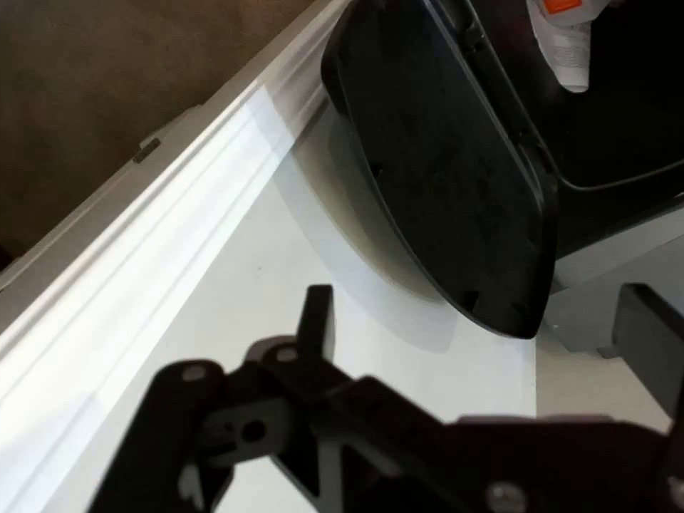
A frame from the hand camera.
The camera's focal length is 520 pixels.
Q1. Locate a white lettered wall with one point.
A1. There isn't a white lettered wall in this view.

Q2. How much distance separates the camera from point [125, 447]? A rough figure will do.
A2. about 9 centimetres

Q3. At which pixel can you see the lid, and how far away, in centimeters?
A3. [448, 162], 60 centimetres

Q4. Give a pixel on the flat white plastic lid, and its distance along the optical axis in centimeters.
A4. I'd need a view that shows the flat white plastic lid, and this one doesn't.

